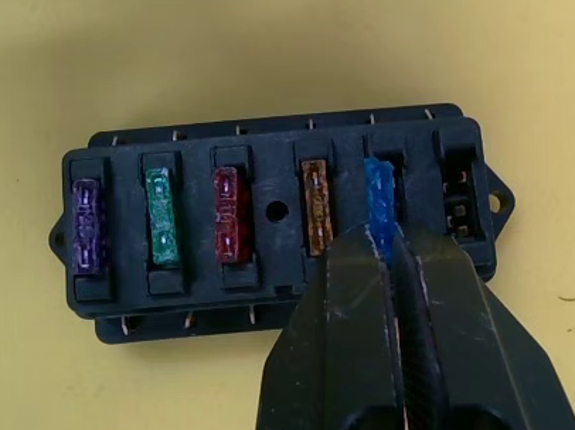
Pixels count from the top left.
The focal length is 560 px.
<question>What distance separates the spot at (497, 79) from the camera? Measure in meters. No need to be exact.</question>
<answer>0.14</answer>
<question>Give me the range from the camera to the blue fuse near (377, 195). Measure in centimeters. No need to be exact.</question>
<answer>10</answer>
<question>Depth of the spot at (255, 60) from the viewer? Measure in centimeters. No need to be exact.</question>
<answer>14</answer>
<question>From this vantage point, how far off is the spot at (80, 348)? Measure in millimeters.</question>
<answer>137</answer>
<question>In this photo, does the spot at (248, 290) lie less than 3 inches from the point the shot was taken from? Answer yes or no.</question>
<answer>no</answer>
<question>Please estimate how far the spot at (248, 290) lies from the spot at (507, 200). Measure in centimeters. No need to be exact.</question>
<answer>6</answer>
